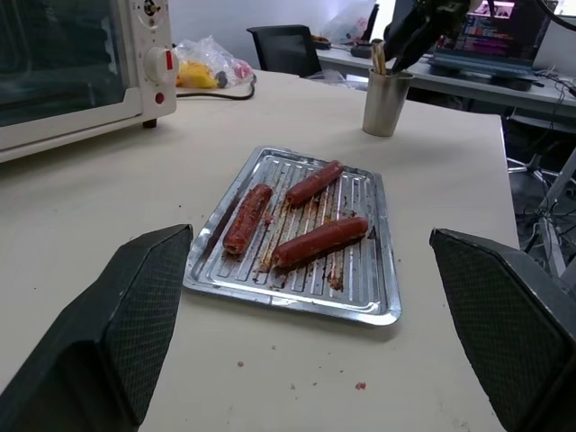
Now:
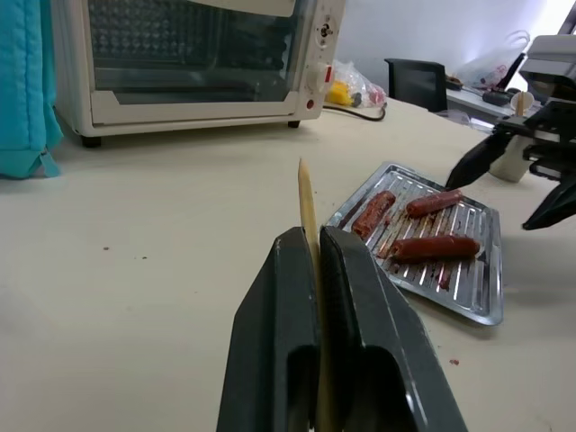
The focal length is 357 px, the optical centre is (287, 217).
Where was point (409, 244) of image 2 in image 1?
[290, 248]
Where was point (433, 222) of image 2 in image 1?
[318, 206]
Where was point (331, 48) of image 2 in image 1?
[165, 27]
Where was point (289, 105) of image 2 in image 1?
[133, 105]
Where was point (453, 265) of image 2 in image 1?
[344, 254]
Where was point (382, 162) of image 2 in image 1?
[253, 149]
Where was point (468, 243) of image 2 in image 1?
[354, 224]
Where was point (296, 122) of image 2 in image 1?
[152, 121]
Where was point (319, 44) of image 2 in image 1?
[148, 25]
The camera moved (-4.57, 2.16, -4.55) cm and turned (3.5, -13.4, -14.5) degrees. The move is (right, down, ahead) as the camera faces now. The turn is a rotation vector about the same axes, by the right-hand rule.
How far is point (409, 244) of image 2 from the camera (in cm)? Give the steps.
Match in image 1: (290, 248)
Lens distortion: small
With the camera's turn undone = (290, 248) rotated by (-3.5, 13.4, 14.5) degrees = (364, 282)
Disparity in x = 364 - 409 = -45 px
Pixels from centre = 364 - 287 = 77 px
Depth = (focal length * move right - pixels from centre * move ahead) / disparity = (357 * (-4.57) - 77 * (-4.55)) / (-45) = (-1631.49 - (-350.35)) / (-45) = -1281.14 / (-45) = 28.5 cm
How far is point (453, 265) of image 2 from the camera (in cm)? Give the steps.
Match in image 1: (344, 254)
Lens distortion: small
With the camera's turn undone = (344, 254) rotated by (-3.5, 13.4, 14.5) degrees = (420, 304)
Disparity in y = 304 - 265 = 39 px
Pixels from centre = 304 - 217 = 87 px
Depth = (focal length * move down - pixels from centre * move ahead) / disparity = (357 * 2.16 - 87 * (-4.55)) / 39 = (771.12 - (-395.85)) / 39 = 1166.97 / 39 = 29.9 cm
